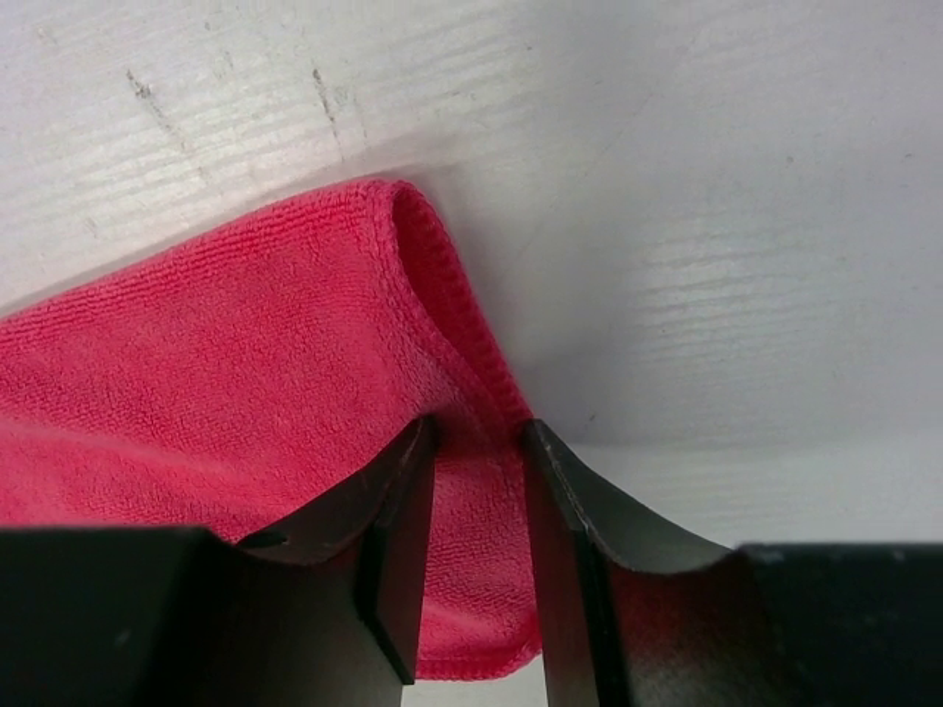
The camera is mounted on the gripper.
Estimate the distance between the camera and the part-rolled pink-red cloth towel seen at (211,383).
Approx. 0.151 meters.

